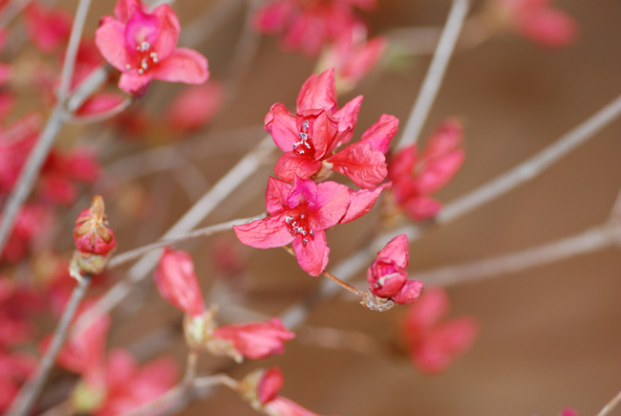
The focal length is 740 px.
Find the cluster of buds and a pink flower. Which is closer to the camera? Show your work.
Cluster of buds: at (203, 320), depth ≈ 16.0 cm
Pink flower: at (328, 136), depth ≈ 13.2 cm
Compare the depths: 13.2 < 16.0
Closer to the camera: pink flower
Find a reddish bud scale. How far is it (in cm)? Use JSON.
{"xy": [94, 230], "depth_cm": 13.7}
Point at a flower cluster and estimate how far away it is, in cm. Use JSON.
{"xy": [314, 164], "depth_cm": 13.4}
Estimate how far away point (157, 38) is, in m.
0.147
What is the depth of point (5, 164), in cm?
18.4
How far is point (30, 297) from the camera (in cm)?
21.7
